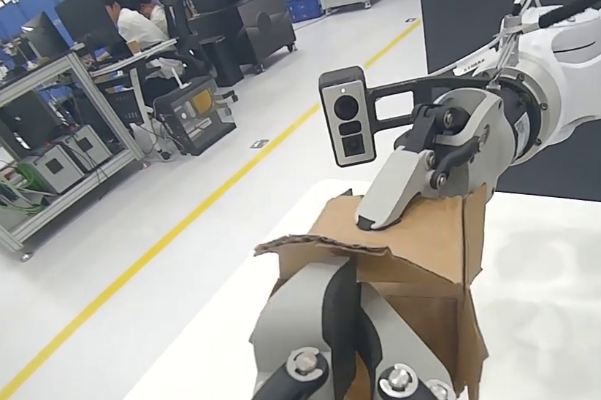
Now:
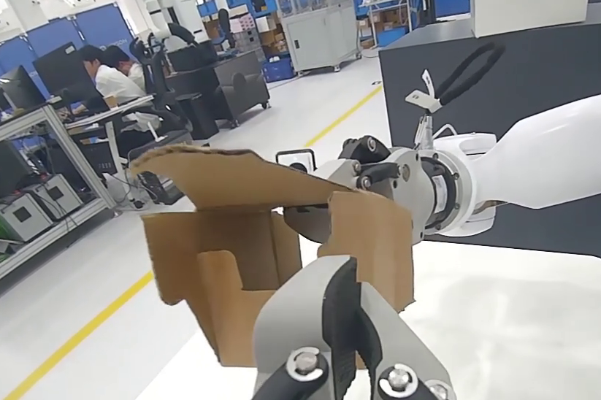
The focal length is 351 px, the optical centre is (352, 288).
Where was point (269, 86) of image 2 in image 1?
[295, 26]
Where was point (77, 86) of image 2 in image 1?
[99, 32]
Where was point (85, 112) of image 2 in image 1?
[109, 59]
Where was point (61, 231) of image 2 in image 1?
[93, 183]
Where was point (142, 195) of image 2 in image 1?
[169, 146]
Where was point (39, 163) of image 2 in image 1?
[67, 114]
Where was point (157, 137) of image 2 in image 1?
[181, 84]
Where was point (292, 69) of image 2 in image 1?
[319, 7]
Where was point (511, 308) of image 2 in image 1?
[560, 262]
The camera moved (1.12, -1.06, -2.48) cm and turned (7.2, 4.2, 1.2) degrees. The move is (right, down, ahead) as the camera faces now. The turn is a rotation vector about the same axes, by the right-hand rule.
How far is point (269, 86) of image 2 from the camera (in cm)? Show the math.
Same point in image 1: (295, 26)
Lens distortion: too large to triangulate
Depth by eye ≈ 547.7 cm
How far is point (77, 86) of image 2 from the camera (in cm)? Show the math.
Same point in image 1: (99, 32)
Lens distortion: too large to triangulate
Depth by eye ≈ 234.9 cm
